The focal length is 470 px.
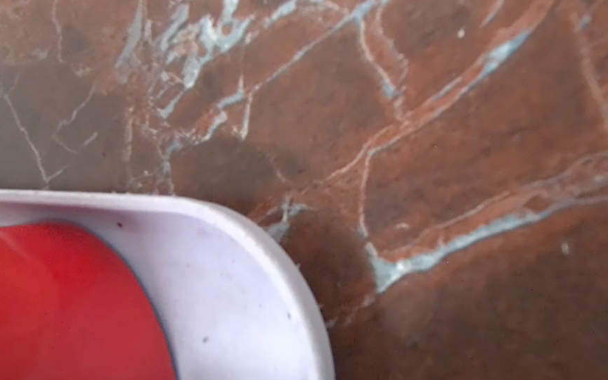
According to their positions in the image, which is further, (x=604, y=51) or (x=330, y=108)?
(x=330, y=108)

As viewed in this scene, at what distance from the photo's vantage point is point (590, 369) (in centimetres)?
7.7

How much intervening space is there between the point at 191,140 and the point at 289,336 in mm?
49

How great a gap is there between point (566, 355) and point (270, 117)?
7.0 centimetres

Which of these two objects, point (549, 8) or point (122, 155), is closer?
point (549, 8)

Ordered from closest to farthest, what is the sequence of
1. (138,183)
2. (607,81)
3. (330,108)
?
(607,81) → (330,108) → (138,183)

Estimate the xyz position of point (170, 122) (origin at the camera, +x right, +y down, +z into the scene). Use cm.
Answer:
(-3.3, -1.5, 11.7)

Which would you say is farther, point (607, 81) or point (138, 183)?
point (138, 183)

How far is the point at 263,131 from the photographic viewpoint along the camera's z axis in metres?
0.105

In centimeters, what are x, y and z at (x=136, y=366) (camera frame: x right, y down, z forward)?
(-3.6, 3.5, 10.2)

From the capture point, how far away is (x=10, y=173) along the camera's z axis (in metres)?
0.147

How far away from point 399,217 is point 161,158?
2.43 inches

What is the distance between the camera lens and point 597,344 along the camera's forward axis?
7.7cm

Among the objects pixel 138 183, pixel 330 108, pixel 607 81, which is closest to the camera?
pixel 607 81

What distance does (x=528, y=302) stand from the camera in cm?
8.1

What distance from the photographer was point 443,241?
8.8cm

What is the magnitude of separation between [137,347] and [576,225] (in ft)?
0.294

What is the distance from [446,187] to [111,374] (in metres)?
0.075

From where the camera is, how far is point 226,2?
0.357ft

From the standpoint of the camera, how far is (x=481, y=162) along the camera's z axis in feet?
0.276

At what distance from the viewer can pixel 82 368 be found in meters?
0.093

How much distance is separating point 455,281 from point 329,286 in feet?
0.084

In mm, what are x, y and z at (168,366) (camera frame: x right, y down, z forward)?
(-31, 38, 109)
